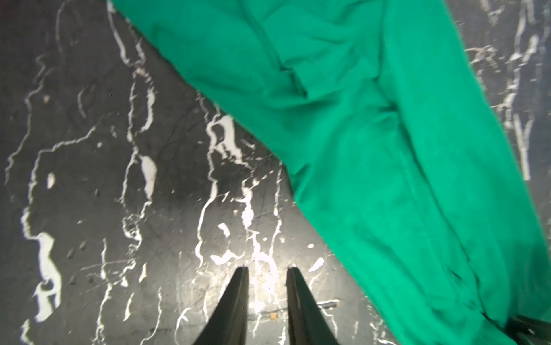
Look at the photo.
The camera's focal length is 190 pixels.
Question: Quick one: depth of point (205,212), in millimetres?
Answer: approx. 139 mm

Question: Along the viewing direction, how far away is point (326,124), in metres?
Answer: approx. 0.154 m

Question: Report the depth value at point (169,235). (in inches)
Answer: approx. 5.3 in

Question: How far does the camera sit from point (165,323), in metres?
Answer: approx. 0.137 m

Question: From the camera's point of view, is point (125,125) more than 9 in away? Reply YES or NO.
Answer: NO

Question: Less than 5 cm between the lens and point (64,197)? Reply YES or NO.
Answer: NO

